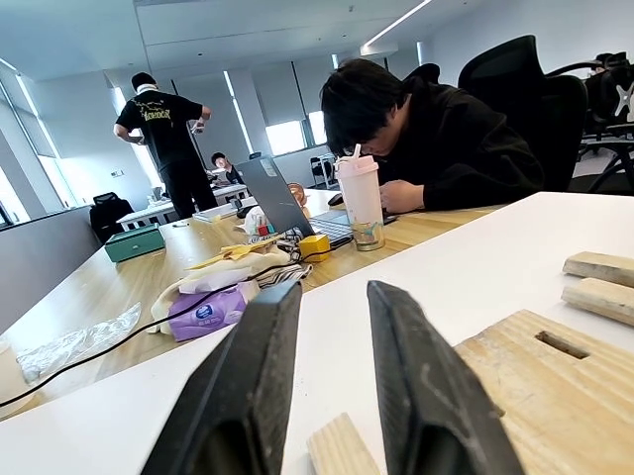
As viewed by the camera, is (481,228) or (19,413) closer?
(19,413)

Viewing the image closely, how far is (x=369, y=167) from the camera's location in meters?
0.553

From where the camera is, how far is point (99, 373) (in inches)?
15.89

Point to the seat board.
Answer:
[556, 366]

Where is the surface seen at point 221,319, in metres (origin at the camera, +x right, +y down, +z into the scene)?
(-0.154, 0.086, 0.440)

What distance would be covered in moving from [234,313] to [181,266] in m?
0.440

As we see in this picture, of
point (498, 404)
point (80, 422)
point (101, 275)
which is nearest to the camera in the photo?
point (498, 404)

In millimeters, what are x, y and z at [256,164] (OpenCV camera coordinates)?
(-169, -230, 719)

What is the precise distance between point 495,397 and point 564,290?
0.175 meters

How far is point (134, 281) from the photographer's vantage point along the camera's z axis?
0.760m

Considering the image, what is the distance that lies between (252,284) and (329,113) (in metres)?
0.548

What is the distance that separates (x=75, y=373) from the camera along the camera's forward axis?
414 mm

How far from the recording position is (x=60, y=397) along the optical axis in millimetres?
353

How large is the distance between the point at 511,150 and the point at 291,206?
20.90 inches

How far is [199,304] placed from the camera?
45.3 centimetres

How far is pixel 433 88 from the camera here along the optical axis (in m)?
0.829

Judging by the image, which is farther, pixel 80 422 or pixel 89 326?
pixel 89 326

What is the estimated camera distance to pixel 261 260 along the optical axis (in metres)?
0.500
